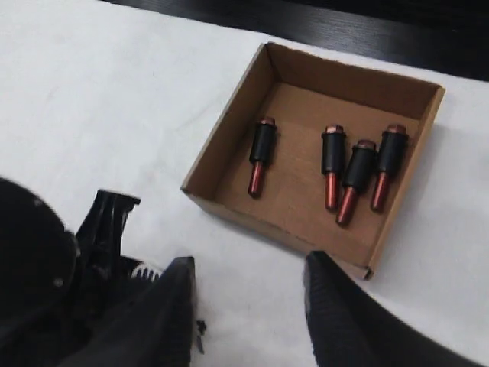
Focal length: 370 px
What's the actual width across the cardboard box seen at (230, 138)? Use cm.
15.1 centimetres
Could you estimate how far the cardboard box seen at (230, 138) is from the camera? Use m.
0.326 metres
